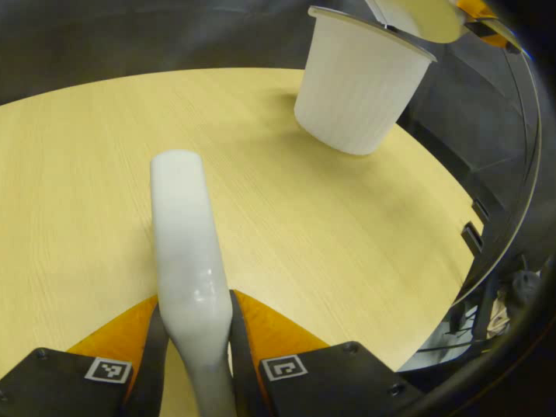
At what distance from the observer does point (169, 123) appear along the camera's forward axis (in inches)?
15.30

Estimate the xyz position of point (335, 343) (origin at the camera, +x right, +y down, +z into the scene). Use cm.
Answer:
(8.3, 17.7, 25.0)

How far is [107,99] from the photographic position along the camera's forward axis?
0.376m

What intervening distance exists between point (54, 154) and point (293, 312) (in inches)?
16.76

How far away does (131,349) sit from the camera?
78 millimetres

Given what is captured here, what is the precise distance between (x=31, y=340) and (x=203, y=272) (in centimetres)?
22.0

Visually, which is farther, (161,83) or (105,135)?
(161,83)

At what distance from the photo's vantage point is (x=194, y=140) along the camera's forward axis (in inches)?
15.00

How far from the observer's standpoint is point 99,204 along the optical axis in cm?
24.7

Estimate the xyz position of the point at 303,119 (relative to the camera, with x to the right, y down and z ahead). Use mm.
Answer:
(61, -200, 481)

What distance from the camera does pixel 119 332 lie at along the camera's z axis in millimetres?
88

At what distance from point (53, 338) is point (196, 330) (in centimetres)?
18.3

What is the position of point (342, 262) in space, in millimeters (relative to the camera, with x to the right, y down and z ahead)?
(93, 82, 328)

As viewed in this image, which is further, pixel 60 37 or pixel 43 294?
pixel 60 37

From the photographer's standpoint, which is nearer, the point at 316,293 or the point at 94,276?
the point at 94,276

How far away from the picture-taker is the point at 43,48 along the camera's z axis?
22.7 centimetres

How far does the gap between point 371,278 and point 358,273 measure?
25mm

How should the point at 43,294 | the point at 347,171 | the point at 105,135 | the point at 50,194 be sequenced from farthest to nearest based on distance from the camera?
the point at 347,171 → the point at 105,135 → the point at 50,194 → the point at 43,294

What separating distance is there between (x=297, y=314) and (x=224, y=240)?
0.133 metres

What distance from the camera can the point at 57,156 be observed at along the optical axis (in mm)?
258

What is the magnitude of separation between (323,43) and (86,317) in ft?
1.761

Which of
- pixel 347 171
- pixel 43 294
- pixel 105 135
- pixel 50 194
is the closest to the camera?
pixel 43 294

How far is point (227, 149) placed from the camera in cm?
39.2
